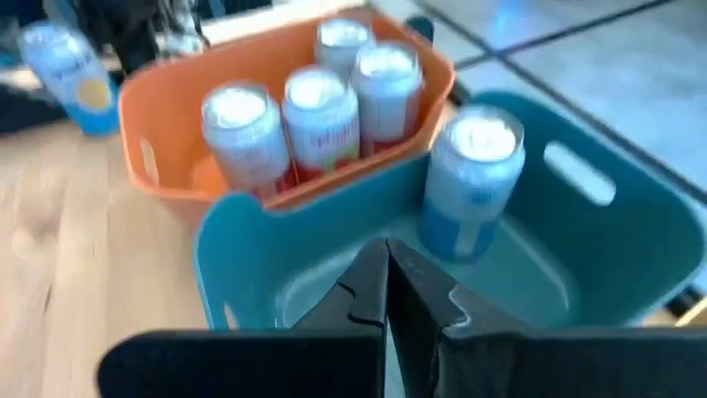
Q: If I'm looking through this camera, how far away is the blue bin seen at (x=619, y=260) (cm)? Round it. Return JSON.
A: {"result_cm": 27}
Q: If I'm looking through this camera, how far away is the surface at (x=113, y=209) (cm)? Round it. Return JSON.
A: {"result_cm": 39}
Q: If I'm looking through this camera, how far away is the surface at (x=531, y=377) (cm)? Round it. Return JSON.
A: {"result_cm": 4}
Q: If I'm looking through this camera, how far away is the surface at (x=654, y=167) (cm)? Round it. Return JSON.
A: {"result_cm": 151}
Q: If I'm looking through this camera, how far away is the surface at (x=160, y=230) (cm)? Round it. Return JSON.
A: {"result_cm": 37}
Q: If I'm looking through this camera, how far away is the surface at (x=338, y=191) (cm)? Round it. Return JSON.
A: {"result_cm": 28}
